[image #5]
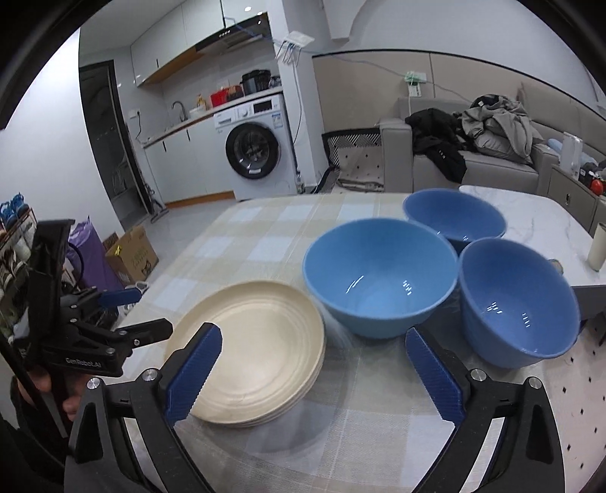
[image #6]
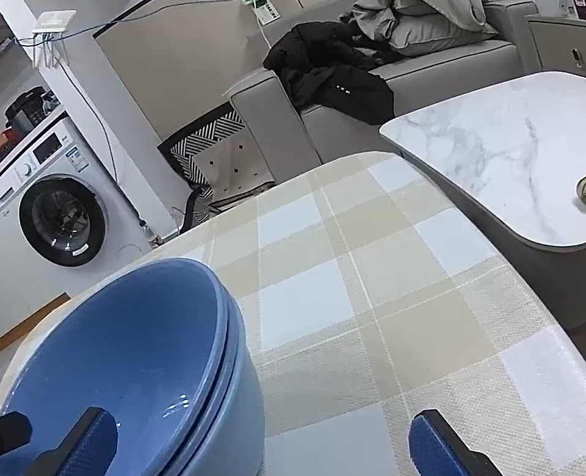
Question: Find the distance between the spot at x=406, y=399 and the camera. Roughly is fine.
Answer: About 20 centimetres

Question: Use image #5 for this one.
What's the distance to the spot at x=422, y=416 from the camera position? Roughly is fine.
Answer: About 19 centimetres

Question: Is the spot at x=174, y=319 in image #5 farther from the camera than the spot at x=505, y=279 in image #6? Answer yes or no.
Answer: Yes

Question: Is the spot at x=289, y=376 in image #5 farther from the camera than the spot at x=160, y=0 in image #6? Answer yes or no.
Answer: No

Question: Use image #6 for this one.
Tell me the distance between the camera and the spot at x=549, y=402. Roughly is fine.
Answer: About 16 centimetres

